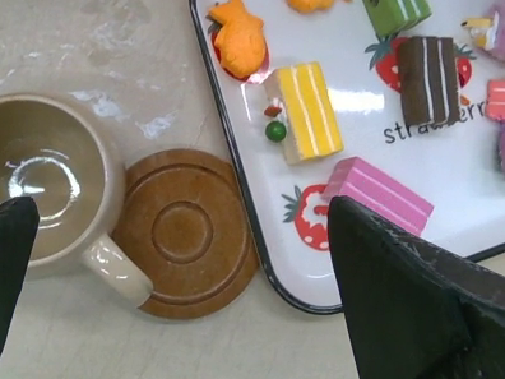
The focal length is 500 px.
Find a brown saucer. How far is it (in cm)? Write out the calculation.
Pixel: (190, 229)
Endpoints: (157, 152), (205, 314)
Apparent size = √((205 - 157)² + (314 - 152)²) = 169 px
Actual size ≈ 10.8 cm
Depth = focal length · actual size / apparent size = 500 · 10.8 / 169 = 32.0 cm
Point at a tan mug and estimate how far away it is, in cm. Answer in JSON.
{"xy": [23, 178], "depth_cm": 31.1}
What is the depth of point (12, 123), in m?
0.27
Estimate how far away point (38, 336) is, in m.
0.30
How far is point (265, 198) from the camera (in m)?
0.35
